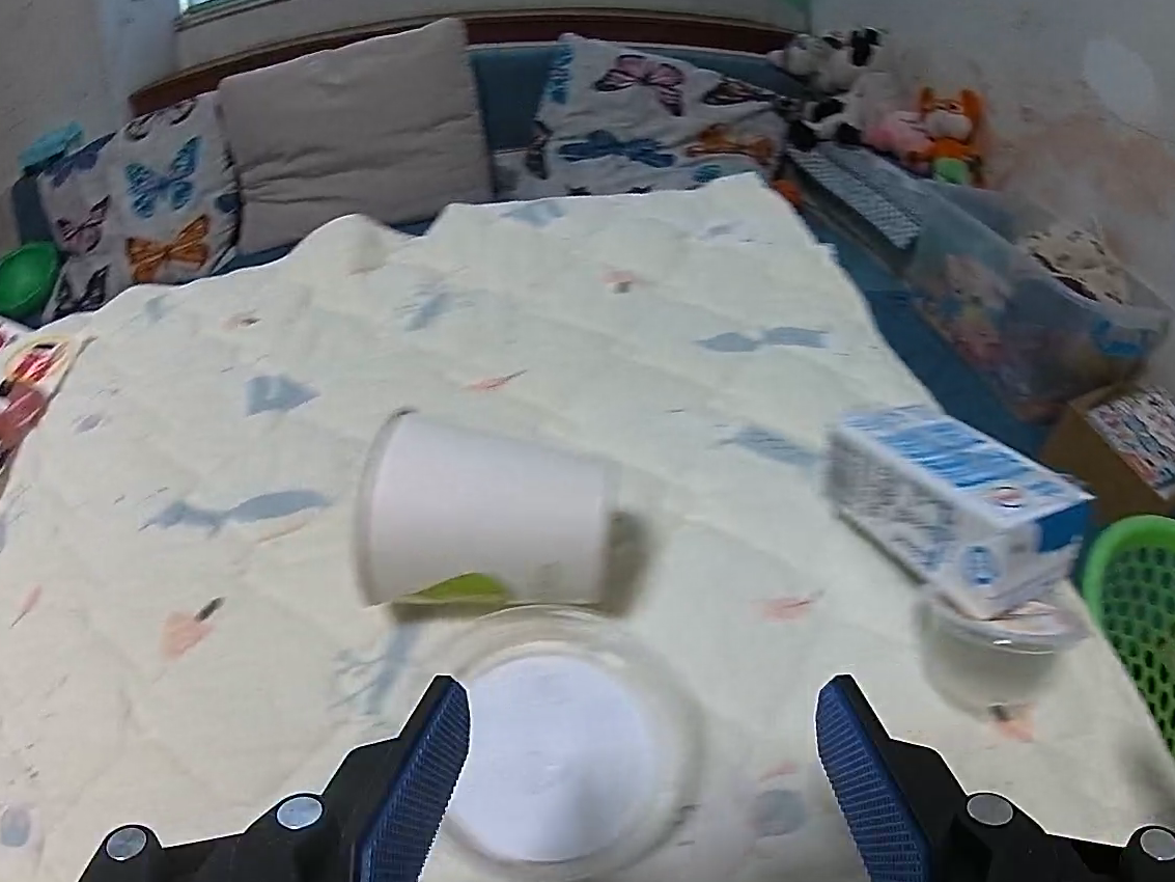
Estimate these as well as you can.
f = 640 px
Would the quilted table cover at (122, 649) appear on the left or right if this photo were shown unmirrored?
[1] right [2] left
[2] left
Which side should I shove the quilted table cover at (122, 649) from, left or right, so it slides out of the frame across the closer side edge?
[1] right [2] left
[1] right
